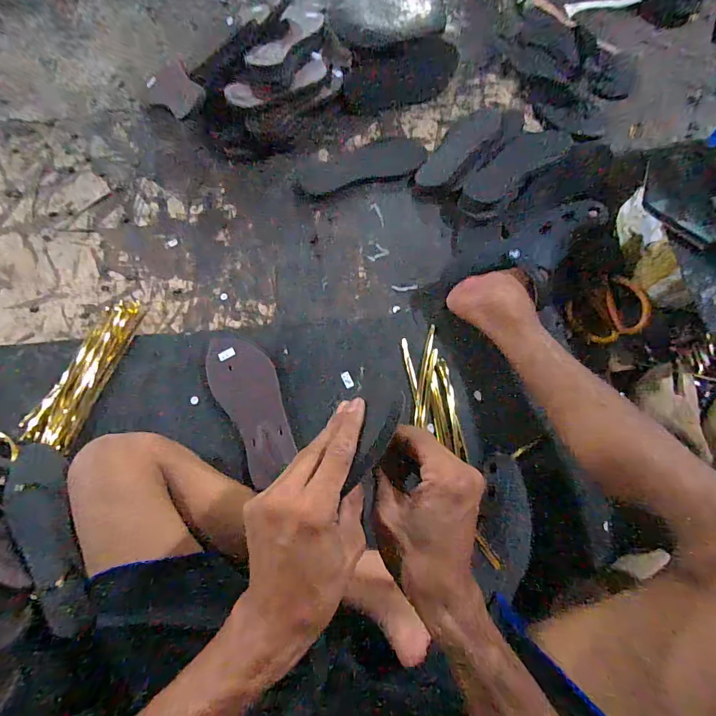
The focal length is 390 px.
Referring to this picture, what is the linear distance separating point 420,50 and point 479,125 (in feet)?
0.612

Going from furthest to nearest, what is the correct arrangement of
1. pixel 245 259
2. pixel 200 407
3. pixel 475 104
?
pixel 475 104, pixel 245 259, pixel 200 407

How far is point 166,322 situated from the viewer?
65.2 cm

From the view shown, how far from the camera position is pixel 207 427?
0.573 m

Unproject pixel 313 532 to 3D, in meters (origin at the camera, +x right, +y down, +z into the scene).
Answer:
(-0.030, 0.119, 0.264)

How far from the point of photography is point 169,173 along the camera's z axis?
0.734m

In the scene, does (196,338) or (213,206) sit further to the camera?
(213,206)

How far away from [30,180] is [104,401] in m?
0.486

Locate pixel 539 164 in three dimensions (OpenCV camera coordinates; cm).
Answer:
(29.5, -31.4, 62.9)

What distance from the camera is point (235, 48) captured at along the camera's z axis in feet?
2.277

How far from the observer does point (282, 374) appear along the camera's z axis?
0.593 m

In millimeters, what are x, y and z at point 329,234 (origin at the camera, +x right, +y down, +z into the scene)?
(-49, -218, 680)

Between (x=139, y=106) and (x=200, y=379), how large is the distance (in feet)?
1.898

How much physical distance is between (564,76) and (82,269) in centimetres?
98.6

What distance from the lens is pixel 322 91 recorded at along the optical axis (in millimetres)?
733

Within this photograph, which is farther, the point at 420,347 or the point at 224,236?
the point at 224,236

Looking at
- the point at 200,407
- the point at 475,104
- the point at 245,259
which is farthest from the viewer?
the point at 475,104

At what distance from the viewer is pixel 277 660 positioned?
9.93 inches

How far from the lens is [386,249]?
2.186 feet

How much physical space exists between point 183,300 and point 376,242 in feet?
1.142

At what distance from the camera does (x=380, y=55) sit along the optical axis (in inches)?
28.88

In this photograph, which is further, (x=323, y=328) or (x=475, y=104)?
(x=475, y=104)

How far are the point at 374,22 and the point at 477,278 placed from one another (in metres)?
0.556
